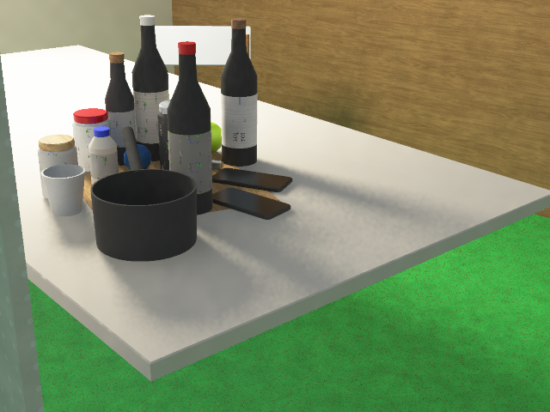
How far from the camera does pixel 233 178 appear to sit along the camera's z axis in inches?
60.65

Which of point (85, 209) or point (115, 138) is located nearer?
point (85, 209)

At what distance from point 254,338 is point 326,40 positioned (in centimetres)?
205.7

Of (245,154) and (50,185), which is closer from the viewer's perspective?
(50,185)

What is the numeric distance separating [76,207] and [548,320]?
1860mm

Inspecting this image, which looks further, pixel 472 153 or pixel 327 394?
pixel 472 153

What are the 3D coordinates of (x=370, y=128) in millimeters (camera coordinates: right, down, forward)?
(501, -407, 4038)

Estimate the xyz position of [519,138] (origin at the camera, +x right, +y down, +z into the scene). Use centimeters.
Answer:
(110.5, -30.5, 349.1)

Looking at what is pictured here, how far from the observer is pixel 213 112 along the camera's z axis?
80.15 inches

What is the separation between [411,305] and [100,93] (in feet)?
4.29

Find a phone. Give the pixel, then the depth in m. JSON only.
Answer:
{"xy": [252, 179], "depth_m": 1.537}

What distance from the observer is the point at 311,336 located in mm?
2546

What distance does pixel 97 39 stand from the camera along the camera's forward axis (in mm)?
4478

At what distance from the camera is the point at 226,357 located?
7.950 ft

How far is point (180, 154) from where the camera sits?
1.34 metres

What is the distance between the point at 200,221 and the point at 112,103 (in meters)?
0.38

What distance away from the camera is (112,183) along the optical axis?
4.279ft

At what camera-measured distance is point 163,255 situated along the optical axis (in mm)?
1216

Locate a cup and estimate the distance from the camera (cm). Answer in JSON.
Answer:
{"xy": [64, 189], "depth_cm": 135.1}
